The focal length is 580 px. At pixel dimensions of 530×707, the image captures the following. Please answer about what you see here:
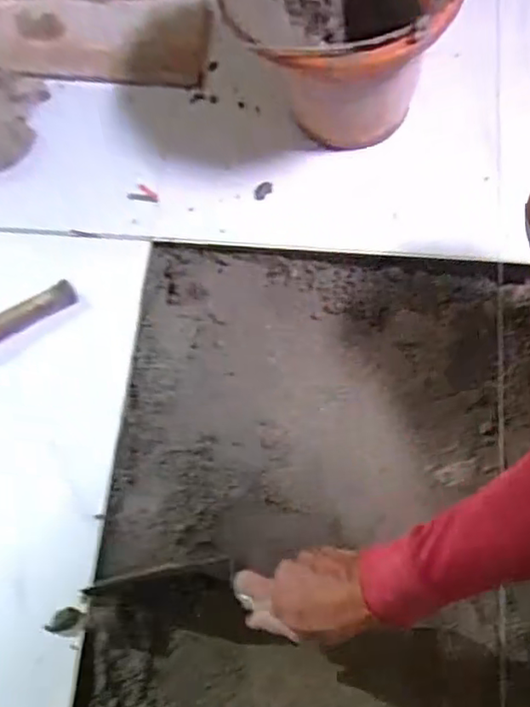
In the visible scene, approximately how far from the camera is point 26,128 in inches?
35.33

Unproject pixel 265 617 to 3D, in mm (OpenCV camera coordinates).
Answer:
(2, 245, 498)

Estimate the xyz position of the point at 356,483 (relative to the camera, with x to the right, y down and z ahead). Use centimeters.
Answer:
(10.9, 15.7, 64.7)

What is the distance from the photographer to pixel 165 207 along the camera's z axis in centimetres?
82.2

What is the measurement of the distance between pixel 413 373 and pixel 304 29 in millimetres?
439

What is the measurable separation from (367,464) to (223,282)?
287mm

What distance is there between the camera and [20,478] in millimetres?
771

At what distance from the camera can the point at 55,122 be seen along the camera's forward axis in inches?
35.36

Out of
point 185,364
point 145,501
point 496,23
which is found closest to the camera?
point 145,501

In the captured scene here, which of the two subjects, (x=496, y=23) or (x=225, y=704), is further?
(x=496, y=23)

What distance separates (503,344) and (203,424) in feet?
1.20

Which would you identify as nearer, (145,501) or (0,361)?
(145,501)

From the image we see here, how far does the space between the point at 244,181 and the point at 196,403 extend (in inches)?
11.15

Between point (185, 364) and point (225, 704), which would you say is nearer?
point (225, 704)

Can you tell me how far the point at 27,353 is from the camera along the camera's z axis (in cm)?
78.3

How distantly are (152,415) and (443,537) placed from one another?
1.326ft

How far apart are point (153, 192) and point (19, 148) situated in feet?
0.58

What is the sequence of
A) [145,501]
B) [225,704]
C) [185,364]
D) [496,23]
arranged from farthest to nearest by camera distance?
[496,23], [185,364], [145,501], [225,704]

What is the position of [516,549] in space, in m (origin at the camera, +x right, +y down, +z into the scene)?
(0.181, 0.142, 0.368)

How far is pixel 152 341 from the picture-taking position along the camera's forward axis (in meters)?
0.76

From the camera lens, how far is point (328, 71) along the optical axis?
663 mm

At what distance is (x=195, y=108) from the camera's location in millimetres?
907

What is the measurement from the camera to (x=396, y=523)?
61.6 centimetres
